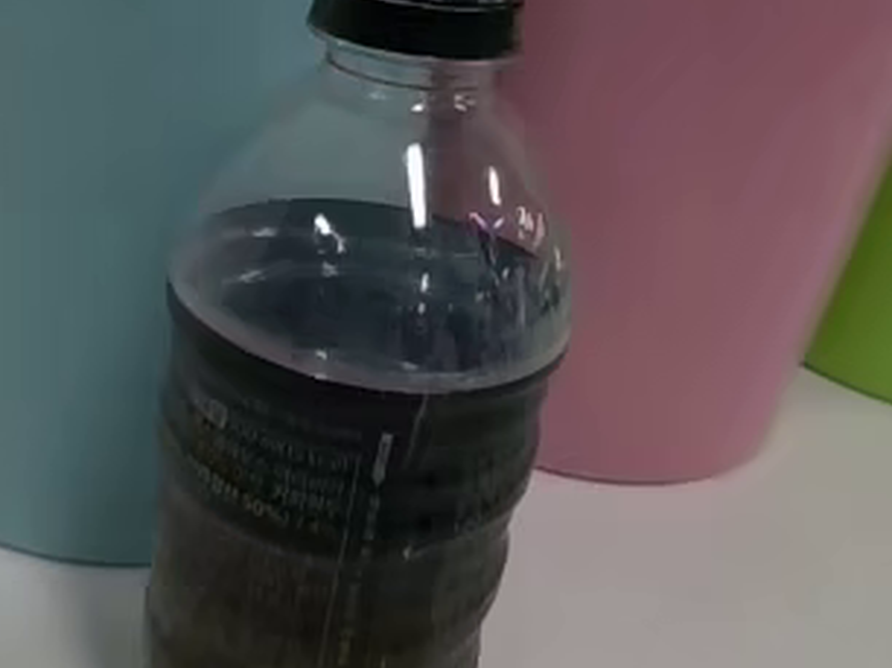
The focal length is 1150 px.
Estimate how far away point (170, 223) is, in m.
0.25
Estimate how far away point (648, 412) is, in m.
0.35
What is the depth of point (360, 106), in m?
0.17
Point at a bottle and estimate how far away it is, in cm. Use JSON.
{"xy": [365, 345], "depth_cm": 16.8}
